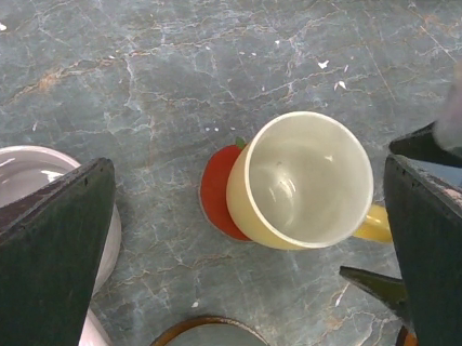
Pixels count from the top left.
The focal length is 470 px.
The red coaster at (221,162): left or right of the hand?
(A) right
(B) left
(B)
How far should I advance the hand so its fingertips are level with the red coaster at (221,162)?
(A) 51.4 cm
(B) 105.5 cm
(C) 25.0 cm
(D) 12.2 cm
(D)
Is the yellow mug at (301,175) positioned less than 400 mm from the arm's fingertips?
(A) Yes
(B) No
(A)
